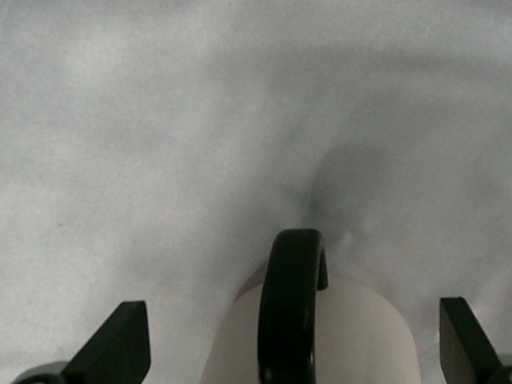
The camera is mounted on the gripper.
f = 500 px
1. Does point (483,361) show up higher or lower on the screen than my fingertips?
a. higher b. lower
b.
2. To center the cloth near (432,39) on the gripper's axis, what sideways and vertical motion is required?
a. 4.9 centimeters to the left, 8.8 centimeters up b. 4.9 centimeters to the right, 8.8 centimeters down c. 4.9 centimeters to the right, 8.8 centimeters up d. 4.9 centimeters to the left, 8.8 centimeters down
c.
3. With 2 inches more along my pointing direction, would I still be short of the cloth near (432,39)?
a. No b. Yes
a.
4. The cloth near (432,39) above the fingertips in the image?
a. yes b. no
a.
